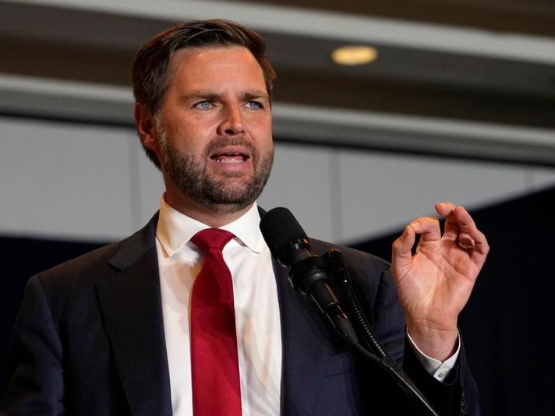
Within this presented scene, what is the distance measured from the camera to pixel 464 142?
46.2ft

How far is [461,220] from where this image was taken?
3.38 metres

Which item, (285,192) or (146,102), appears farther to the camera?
(285,192)

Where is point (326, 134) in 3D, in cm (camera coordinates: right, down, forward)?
(29, -43, 1370)

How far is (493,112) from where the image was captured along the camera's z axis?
44.5 ft

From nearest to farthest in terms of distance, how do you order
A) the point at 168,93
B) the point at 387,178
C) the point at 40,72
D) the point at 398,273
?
the point at 398,273
the point at 168,93
the point at 40,72
the point at 387,178

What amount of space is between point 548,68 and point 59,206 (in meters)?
2.66

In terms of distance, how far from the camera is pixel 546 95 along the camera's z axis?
43.4 feet

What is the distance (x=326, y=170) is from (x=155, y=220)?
954cm

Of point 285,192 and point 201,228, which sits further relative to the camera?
point 285,192

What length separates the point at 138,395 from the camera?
11.6 feet

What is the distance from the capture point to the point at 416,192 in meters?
13.9

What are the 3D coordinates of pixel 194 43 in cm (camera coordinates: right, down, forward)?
(-15, -29, 410)

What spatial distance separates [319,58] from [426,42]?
63cm

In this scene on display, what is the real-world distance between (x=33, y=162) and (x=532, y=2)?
3066 mm

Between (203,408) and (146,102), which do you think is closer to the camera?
(203,408)

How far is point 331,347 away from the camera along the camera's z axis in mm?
3713

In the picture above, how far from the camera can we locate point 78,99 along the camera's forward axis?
41.1ft

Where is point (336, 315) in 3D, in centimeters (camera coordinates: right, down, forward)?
(8, 15, 321)

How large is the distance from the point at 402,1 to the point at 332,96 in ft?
8.76

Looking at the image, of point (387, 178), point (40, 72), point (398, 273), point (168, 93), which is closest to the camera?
point (398, 273)

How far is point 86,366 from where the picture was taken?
12.0 ft

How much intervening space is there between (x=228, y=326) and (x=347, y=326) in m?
0.61
